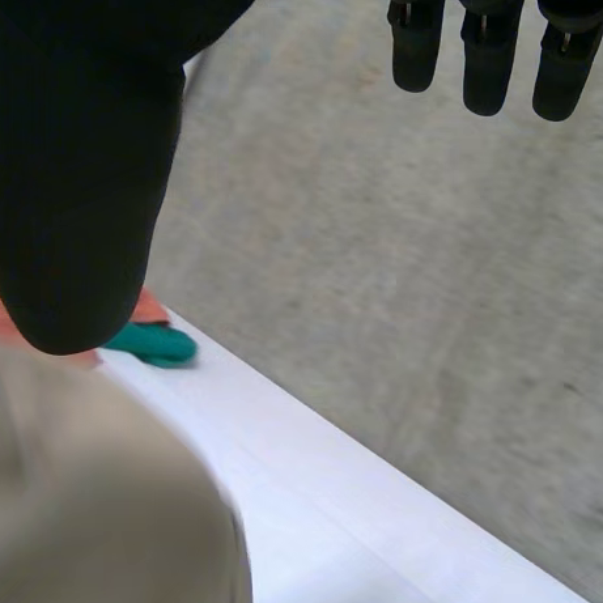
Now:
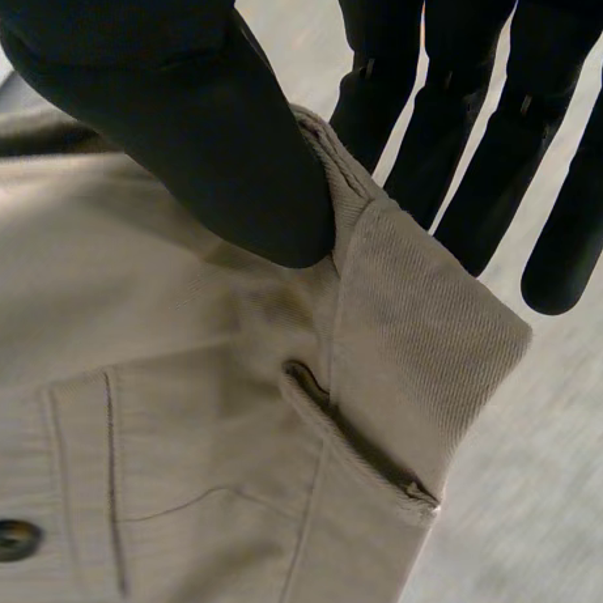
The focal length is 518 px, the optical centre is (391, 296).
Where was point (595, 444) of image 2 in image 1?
out of view
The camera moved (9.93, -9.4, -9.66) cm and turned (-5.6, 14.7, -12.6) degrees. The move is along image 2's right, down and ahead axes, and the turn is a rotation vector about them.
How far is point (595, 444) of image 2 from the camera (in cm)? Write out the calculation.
Same point in image 1: out of view, so can't triangulate
Depth ≈ 58.1 cm
